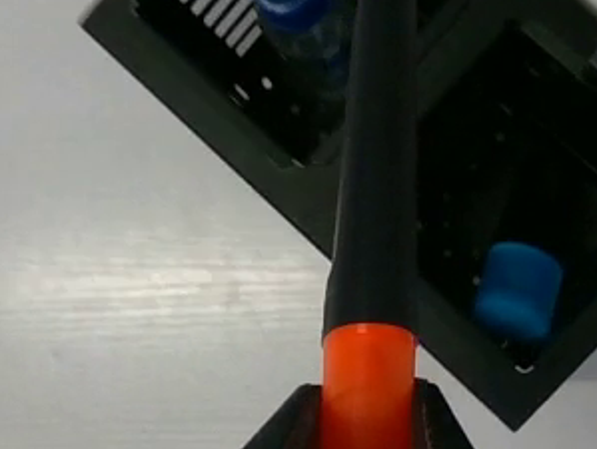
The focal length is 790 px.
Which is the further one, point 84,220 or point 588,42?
point 84,220

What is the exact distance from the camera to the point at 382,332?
13.0 cm

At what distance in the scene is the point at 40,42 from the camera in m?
0.410

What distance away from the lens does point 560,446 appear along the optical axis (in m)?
0.341

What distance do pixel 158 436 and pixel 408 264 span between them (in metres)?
0.276

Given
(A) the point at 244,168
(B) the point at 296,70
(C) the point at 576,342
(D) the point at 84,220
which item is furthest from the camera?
(D) the point at 84,220

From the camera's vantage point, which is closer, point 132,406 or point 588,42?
point 588,42

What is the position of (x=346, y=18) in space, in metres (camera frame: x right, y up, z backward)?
(0.017, 0.069, -0.274)

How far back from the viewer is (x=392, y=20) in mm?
176

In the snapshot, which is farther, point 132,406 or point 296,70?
point 132,406

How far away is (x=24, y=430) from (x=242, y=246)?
0.144m

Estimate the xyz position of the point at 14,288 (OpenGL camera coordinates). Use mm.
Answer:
(-139, -33, -406)

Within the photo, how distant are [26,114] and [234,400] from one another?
0.174 meters

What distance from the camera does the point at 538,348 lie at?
23.5 cm

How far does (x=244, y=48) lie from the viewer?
32.6cm

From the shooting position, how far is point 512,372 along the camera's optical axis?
0.735ft

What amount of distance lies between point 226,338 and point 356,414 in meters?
0.262

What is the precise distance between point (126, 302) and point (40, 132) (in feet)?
0.308

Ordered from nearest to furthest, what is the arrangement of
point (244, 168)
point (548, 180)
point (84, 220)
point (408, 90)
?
point (408, 90) → point (244, 168) → point (548, 180) → point (84, 220)

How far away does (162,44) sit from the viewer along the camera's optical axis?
0.255 meters

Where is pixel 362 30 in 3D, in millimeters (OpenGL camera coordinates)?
(14, 42, -177)

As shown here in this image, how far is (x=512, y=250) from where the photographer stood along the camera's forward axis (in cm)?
26.3
